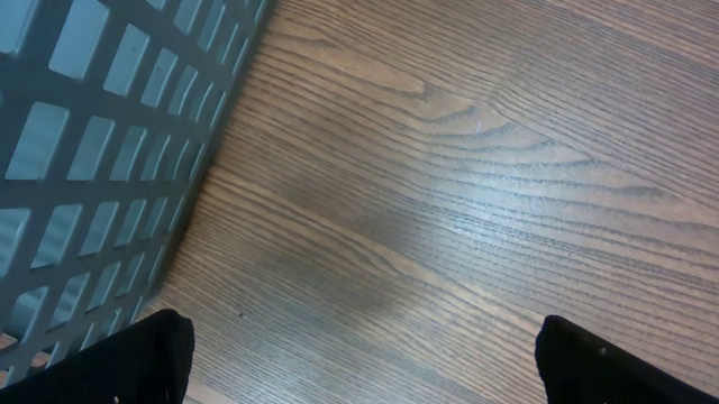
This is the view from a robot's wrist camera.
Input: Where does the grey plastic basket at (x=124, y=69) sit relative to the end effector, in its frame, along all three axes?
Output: Left 9.0 centimeters; up 5.7 centimeters; forward 7.6 centimeters.
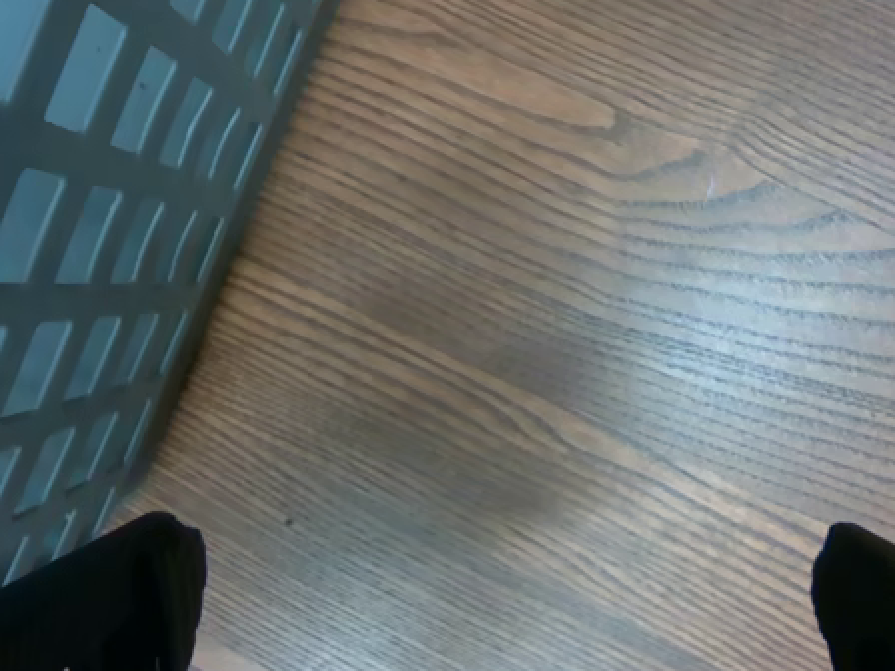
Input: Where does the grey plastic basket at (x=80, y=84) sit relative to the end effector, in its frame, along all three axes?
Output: Left 8.9 centimeters; up 5.8 centimeters; forward 7.5 centimeters.
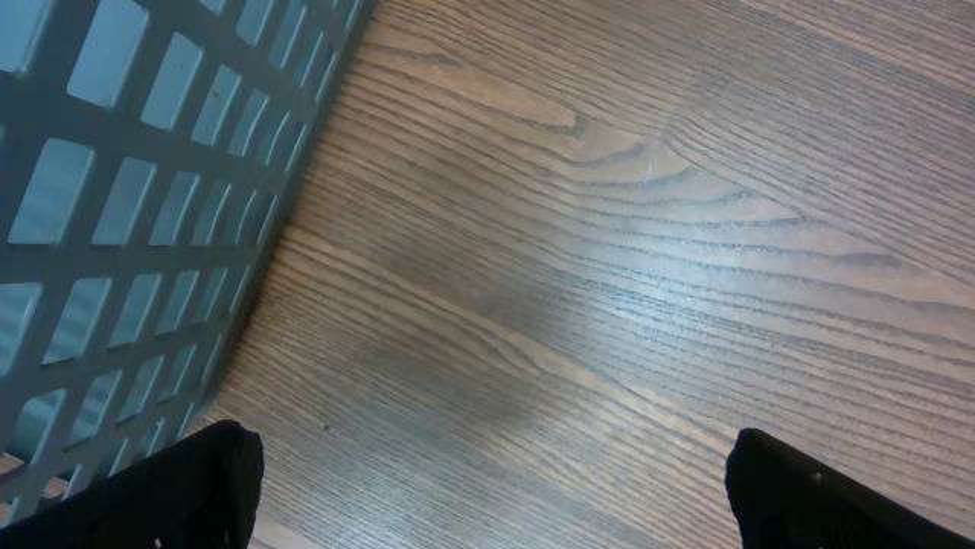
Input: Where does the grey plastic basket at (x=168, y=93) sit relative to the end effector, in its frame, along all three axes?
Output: Left 8.9 centimeters; up 5.8 centimeters; forward 7.5 centimeters.
